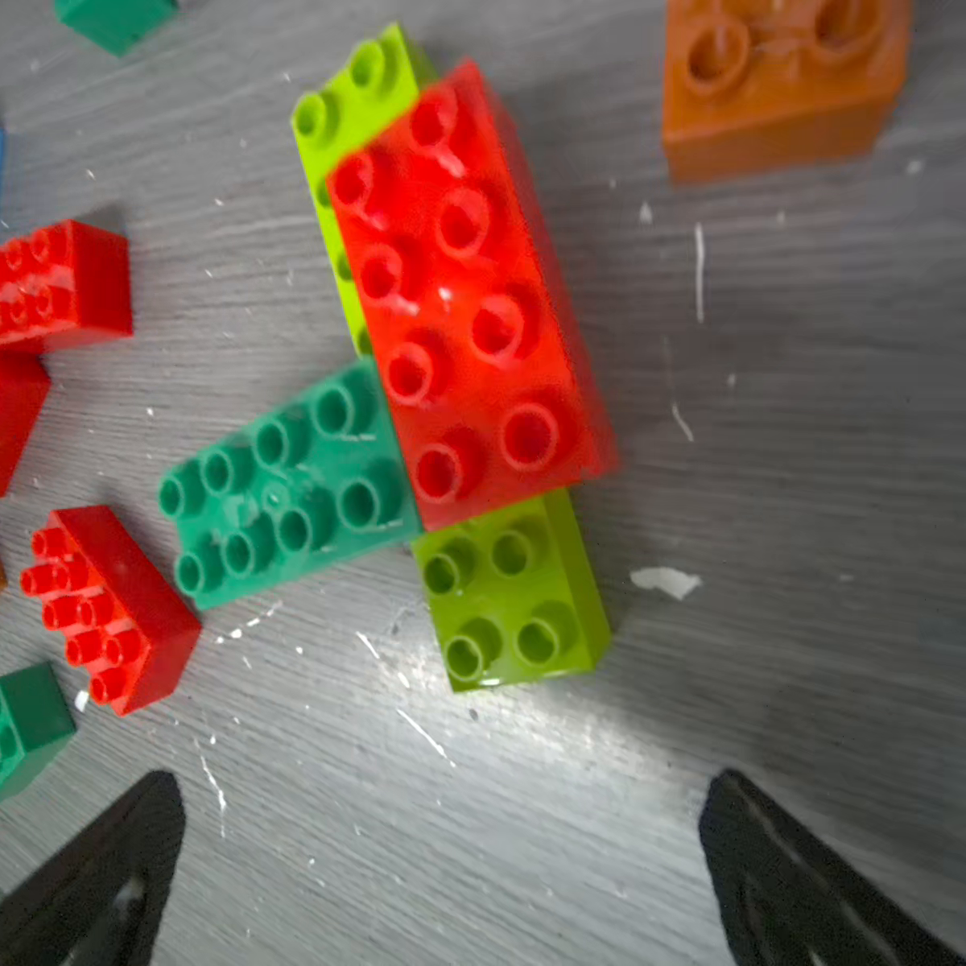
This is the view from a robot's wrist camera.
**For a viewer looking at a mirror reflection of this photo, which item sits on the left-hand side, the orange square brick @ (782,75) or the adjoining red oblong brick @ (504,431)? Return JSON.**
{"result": "the orange square brick"}

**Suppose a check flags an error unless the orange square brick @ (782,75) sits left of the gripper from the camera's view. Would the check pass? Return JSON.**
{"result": "no"}

